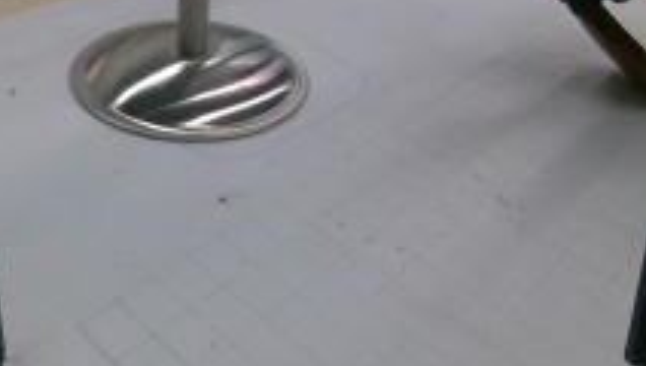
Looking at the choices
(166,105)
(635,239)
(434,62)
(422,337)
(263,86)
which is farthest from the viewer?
(434,62)

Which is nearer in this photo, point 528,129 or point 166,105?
point 166,105

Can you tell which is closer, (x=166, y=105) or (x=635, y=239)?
(x=635, y=239)

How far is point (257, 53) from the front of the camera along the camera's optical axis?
0.433 m

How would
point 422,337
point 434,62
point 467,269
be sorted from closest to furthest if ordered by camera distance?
point 422,337 < point 467,269 < point 434,62

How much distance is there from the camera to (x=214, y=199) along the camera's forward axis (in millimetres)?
325

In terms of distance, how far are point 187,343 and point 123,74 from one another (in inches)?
7.88

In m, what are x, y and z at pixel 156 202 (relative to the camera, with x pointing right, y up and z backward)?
(-0.082, -0.010, -0.316)

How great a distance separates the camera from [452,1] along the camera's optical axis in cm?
56.9

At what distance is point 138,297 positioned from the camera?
268 mm

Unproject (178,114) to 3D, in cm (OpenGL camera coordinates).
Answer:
(-8.3, 3.9, -37.1)

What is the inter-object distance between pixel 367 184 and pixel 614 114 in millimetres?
199

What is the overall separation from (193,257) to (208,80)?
0.476 feet

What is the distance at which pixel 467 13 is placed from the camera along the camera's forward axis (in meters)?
0.554

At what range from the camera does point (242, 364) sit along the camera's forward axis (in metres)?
0.251

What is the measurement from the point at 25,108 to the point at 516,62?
1.107ft

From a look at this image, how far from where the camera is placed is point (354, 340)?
27.0 cm

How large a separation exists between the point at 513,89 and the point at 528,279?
18.2cm

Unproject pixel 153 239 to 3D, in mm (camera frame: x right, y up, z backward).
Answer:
(-78, -26, -297)

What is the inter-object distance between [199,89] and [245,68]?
0.039 metres

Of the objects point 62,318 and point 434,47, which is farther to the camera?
point 434,47

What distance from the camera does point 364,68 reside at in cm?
45.5

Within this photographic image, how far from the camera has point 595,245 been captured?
34.2 centimetres
